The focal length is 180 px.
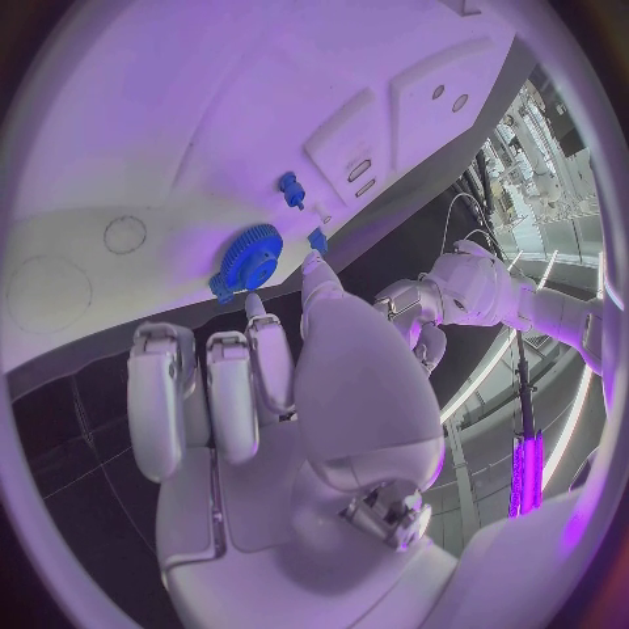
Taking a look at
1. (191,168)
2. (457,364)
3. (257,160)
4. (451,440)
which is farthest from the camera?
(451,440)

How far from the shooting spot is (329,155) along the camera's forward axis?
9.9 centimetres

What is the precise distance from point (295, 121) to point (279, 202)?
2.32 inches

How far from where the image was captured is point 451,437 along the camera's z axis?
184.4cm

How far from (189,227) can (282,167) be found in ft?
0.21

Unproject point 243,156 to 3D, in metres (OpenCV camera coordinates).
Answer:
(-0.034, -0.066, 0.074)

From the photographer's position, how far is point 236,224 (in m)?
0.12

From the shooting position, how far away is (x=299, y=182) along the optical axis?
0.12 meters

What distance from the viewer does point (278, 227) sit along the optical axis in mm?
158

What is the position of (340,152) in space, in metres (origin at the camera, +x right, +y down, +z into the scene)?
(0.021, -0.089, 0.101)

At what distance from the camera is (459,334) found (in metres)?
0.95

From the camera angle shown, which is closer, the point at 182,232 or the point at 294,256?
the point at 182,232

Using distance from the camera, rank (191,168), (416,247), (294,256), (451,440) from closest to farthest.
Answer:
(191,168) < (294,256) < (416,247) < (451,440)

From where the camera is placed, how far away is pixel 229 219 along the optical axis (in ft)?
0.36

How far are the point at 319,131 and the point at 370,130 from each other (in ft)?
0.13

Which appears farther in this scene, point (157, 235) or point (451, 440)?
point (451, 440)

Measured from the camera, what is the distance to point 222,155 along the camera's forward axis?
0.07 metres

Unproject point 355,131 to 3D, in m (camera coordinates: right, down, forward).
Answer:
(0.031, -0.095, 0.089)

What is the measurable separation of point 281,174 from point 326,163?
0.03 metres

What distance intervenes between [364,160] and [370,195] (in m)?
0.09

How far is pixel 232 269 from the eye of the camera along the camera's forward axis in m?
0.14

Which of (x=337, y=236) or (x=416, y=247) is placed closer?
(x=337, y=236)

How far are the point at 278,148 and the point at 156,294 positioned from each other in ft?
0.42
